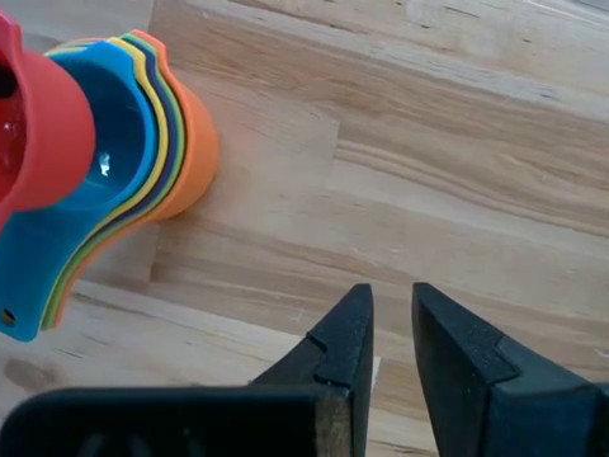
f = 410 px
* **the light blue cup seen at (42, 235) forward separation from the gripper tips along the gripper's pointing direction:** 68 mm
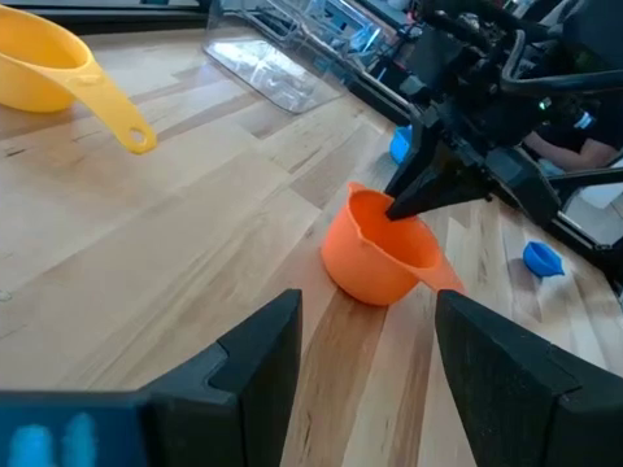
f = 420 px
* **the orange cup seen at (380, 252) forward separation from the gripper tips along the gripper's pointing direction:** 165 mm
